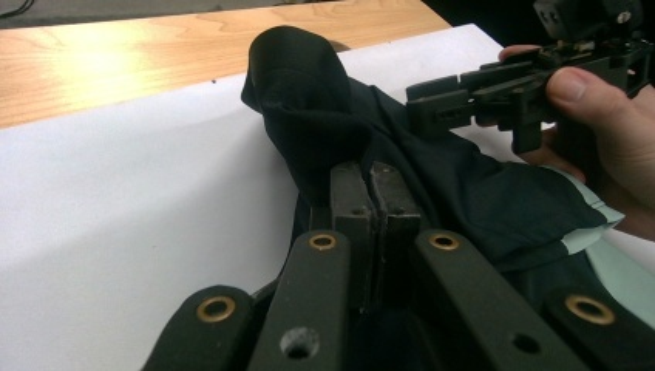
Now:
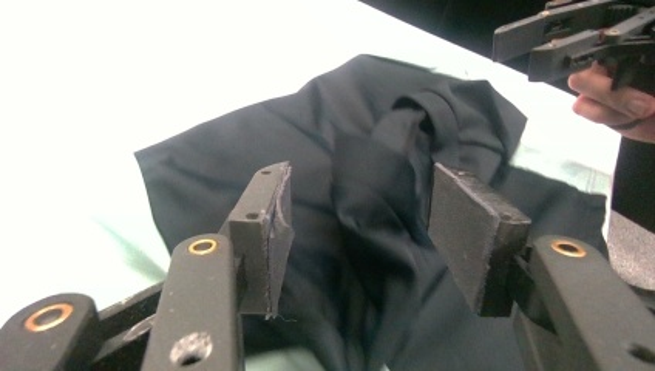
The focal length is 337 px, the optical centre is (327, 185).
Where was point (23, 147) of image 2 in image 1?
out of view
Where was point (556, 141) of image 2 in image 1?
out of view
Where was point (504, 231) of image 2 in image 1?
on the gripper
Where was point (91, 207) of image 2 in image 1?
out of view
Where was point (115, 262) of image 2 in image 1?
out of view
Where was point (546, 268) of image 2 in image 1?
on the gripper
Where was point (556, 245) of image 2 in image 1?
on the gripper
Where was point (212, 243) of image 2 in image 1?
on the gripper
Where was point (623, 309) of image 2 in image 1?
on the gripper
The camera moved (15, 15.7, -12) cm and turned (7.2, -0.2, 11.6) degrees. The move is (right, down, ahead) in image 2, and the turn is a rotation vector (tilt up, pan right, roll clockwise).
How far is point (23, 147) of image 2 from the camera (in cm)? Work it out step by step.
Same point in image 1: out of view, so can't triangulate
Depth ≈ 19.9 cm
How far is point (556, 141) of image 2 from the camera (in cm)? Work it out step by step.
Same point in image 1: out of view, so can't triangulate
Depth ≈ 35.1 cm
